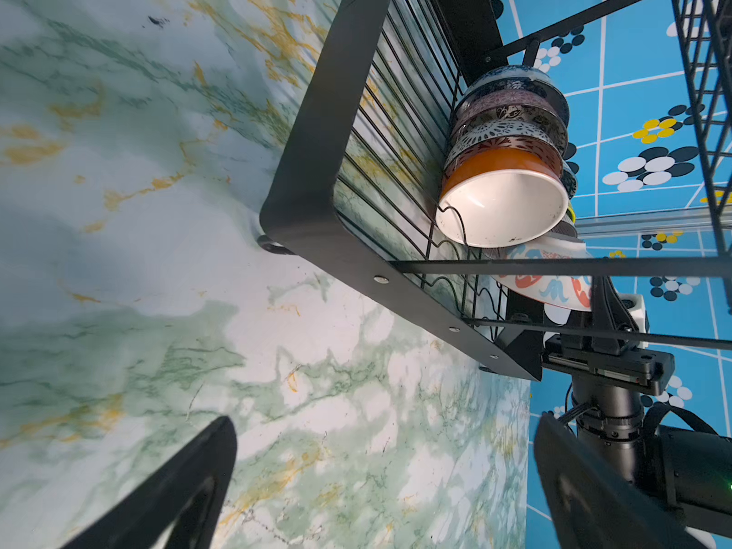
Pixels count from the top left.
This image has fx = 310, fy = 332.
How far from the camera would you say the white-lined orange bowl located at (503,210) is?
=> 322 millimeters
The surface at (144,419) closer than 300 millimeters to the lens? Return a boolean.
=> True
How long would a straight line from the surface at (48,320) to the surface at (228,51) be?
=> 136 millimeters
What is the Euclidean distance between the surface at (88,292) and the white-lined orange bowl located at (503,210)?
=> 330 millimeters
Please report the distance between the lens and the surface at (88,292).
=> 118 millimeters
